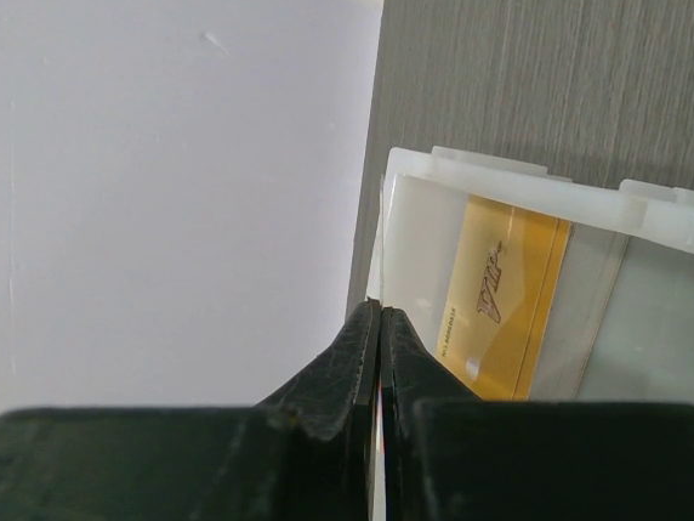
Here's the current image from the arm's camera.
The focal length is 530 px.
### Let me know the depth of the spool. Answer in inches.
Not in view.

### Pick the farther one: the orange-tan credit card or the point at (50, 145).
point at (50, 145)

